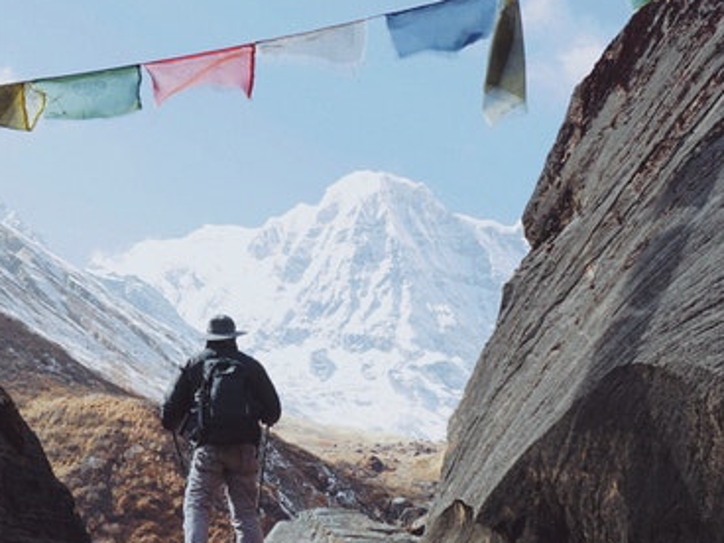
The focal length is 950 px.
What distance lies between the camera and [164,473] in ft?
81.2

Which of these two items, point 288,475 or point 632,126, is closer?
point 632,126

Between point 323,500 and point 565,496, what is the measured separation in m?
28.3

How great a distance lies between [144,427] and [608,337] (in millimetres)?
22976

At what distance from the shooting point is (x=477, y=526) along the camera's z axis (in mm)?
7107

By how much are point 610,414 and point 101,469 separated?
21113 mm

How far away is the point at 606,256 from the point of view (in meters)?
7.14

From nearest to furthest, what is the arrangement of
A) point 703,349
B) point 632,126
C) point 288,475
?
point 703,349 → point 632,126 → point 288,475

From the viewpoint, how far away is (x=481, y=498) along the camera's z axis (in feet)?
22.5

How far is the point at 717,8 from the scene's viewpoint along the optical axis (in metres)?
7.87

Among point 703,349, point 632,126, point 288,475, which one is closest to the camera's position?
point 703,349

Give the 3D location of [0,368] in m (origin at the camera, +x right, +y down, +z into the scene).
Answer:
(-16.52, 4.47, 41.59)

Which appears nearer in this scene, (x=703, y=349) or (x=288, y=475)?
(x=703, y=349)

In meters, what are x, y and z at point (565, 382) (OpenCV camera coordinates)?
(1.29, 0.74, 6.39)

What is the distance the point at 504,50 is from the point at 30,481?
250 inches

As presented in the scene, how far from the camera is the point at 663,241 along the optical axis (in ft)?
20.8

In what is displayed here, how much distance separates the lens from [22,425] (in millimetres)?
7289

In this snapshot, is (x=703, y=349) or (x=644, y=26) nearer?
(x=703, y=349)

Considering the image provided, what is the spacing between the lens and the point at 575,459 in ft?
19.3

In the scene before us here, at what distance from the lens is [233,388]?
11.4 m

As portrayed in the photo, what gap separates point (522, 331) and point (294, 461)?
29964 mm

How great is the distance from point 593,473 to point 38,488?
4040 mm

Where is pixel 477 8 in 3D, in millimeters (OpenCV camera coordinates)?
(1138, -2704, 10243)
